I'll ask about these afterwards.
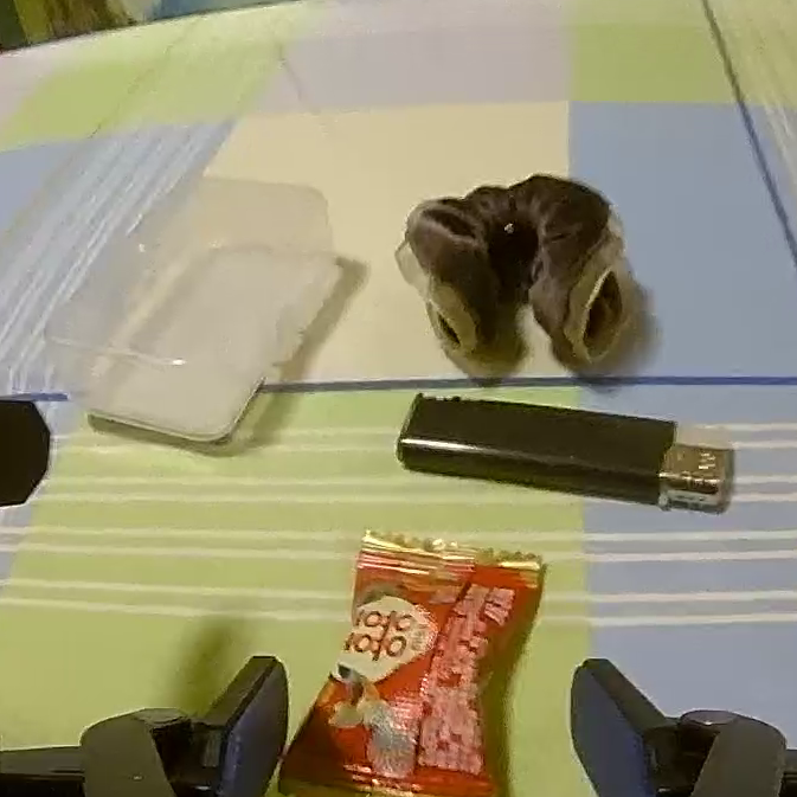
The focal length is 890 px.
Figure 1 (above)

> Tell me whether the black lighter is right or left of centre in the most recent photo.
right
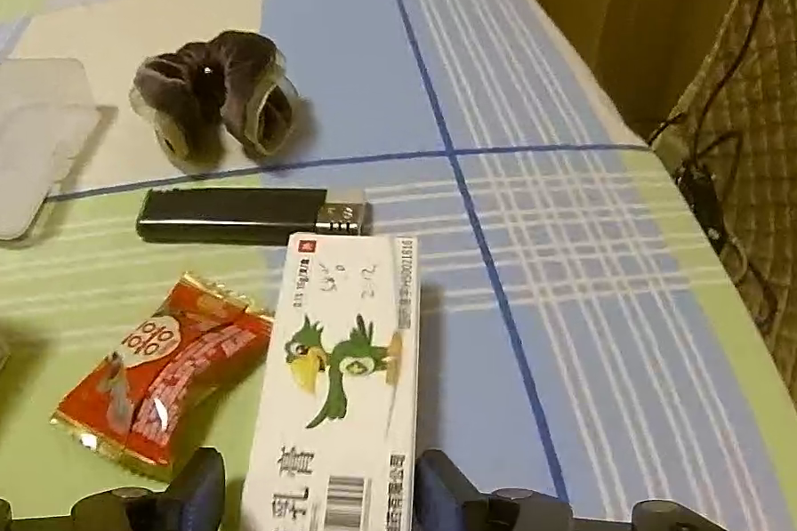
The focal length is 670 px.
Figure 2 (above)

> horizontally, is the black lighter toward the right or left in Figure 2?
left
